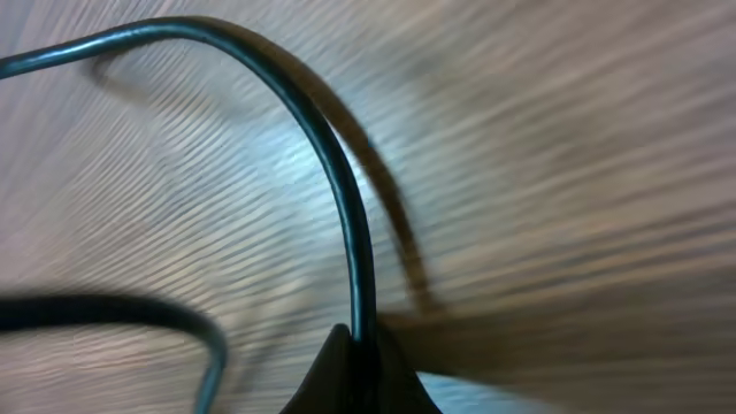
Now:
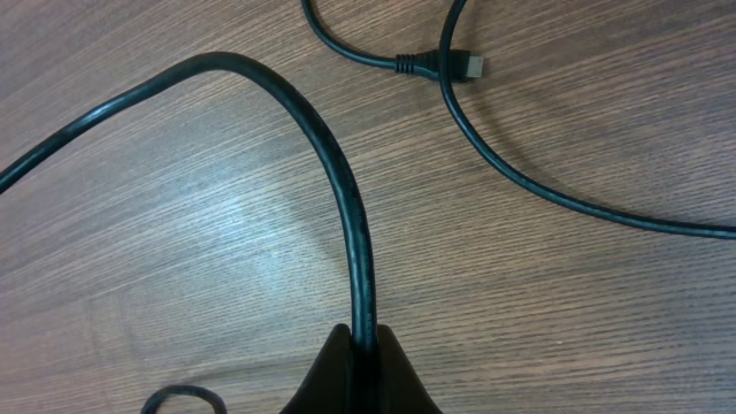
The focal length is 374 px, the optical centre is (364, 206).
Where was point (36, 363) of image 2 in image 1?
[94, 230]
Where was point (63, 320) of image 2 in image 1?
[108, 129]
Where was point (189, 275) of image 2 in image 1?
out of view
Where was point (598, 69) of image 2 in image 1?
out of view
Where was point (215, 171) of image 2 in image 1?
out of view
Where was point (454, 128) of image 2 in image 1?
out of view
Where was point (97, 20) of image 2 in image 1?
out of view
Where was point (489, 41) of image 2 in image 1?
out of view
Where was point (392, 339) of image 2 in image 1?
on the gripper
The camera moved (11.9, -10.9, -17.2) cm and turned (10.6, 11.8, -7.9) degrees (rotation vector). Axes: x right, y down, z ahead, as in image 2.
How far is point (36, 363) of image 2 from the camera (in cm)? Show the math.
In image 1: (94, 230)
Lens distortion: small
Corrected for the turn = (94, 230) rotated by (-10.6, -11.8, 7.9) degrees = (-61, 261)
Disparity in y = 261 - 363 = -102 px
Pixels from centre = 261 - 206 = 55 px
Depth = (focal length · move down - pixels from centre · move ahead) / disparity = (374 · (-10.9) - 55 · (-17.2)) / (-102) = (-4076.6 - (-946)) / (-102) = -3130.6 / (-102) = 30.7 cm
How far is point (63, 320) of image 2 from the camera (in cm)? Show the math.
In image 1: (108, 129)
Lens distortion: small
Corrected for the turn = (108, 129) rotated by (-10.6, -11.8, 7.9) degrees = (-3, 147)
Disparity in y = 147 - 320 = -173 px
Pixels from centre = 147 - 206 = -59 px
Depth = (focal length · move down - pixels from centre · move ahead) / disparity = (374 · (-10.9) - (-59) · (-17.2)) / (-173) = (-4076.6 - 1014.8) / (-173) = -5091.4 / (-173) = 29.4 cm
